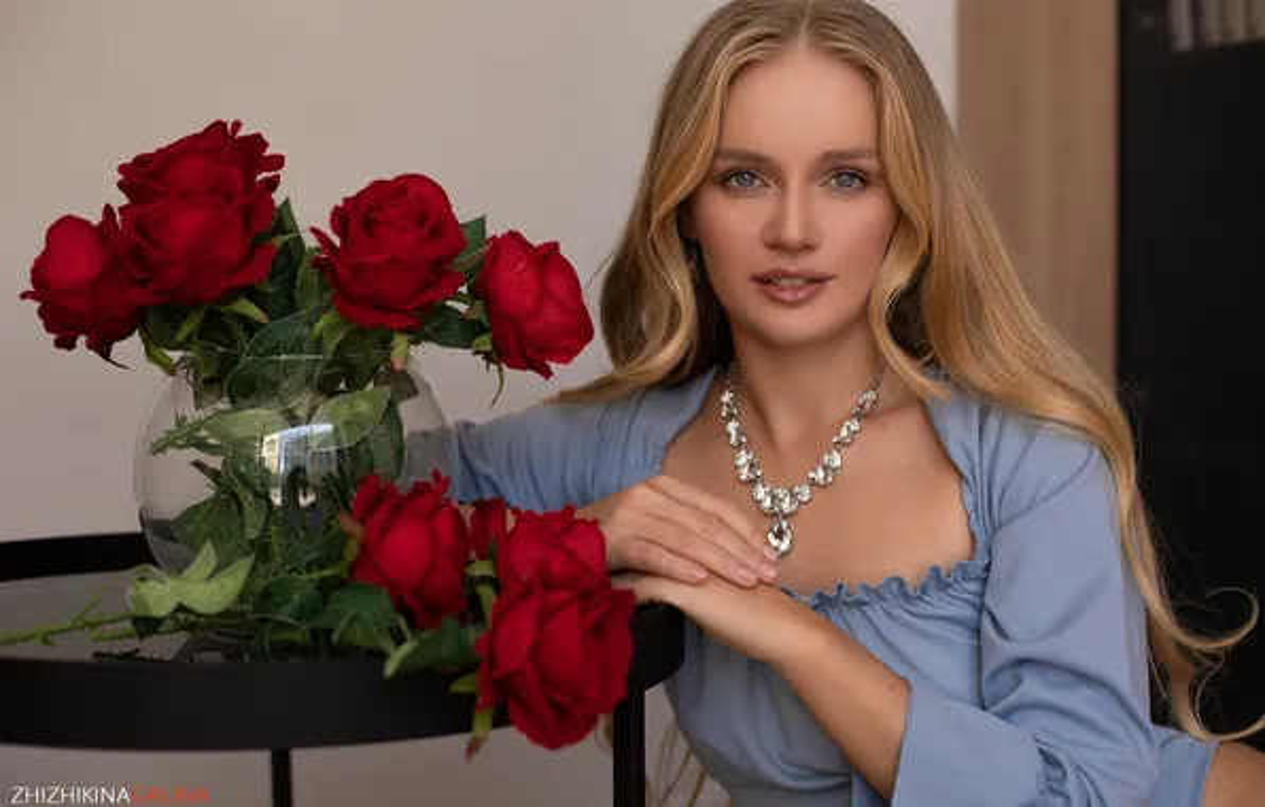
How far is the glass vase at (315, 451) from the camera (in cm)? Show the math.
Opposite edges: (135, 498), (433, 390)
Actual size ~ 17.4 cm
Size in pixels = sqrt((433 - 135)**2 + (498 - 390)**2) = 317 px
Focal length ~ 3050 px
Depth = focal length * actual size / size in pixels = 3050 * 17.4 / 317 = 167.4 cm
